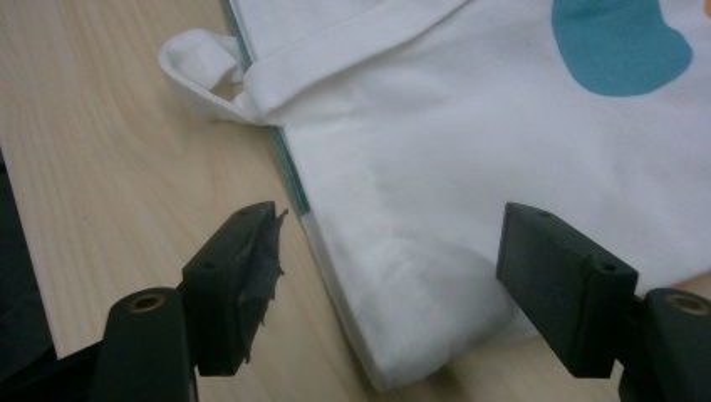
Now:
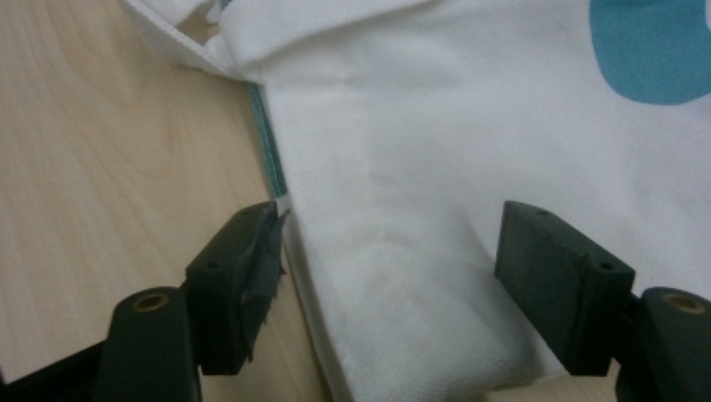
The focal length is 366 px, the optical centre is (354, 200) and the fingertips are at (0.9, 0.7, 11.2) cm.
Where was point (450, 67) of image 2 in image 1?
[436, 90]
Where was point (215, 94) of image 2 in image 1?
[245, 140]
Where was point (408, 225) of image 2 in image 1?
[412, 221]
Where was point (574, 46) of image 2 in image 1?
[543, 57]
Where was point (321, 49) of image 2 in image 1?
[326, 91]
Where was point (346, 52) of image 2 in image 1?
[346, 91]
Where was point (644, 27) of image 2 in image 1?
[606, 32]
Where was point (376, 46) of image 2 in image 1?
[371, 82]
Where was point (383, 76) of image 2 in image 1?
[380, 103]
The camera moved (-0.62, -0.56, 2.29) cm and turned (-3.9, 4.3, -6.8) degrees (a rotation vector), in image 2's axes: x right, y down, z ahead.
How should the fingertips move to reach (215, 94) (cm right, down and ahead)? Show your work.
In image 1: (245, 140)
Lens distortion: small
Corrected for the turn = (245, 140) rotated by (3.9, -4.3, 6.8) degrees = (222, 98)
Shift in x = 222 − 215 = 7 px, too small to triangulate
Estimated depth ≈ 13.2 cm
Right of the camera = (x − centre x) × depth / focal length = (215 − 354) × 13.2 / 366 = -5.0 cm
Down from the camera = (y − centre y) × depth / focal length = (94 − 200) × 13.2 / 366 = -3.8 cm
From the fingertips = (right, down, depth) − fingertips = (-5.0, -3.8, 13.2) − (0.9, 0.7, 11.2) = (-5.9, -4.5, 2.0) cm
If I closed now, would that point be between the fingertips? no
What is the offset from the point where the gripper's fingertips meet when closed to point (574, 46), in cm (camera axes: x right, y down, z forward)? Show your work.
In image 1: (543, 57)
Lens distortion: small
Corrected for the turn = (543, 57) rotated by (3.9, -4.3, 6.8) degrees = (531, 55)
Shift in x = 531 − 574 = -43 px
Pixels from centre = 531 − 354 = 177 px
Depth = (focal length × move right − pixels from centre × move ahead) / shift = (366 × (-0.62) − 177 × 2.29) / (-43) = (-226.92 − 405.33) / (-43) = -632.25 / (-43) = 14.7 cm
Right of the camera = (x − centre x) × depth / focal length = (574 − 354) × 14.7 / 366 = 8.8 cm
Down from the camera = (y − centre y) × depth / focal length = (46 − 200) × 14.7 / 366 = -6.2 cm
From the fingertips = (right, down, depth) − fingertips = (8.8, -6.2, 14.7) − (0.9, 0.7, 11.2) = (7.9, -6.9, 3.5) cm
If I closed now, would that point be between the fingertips? no
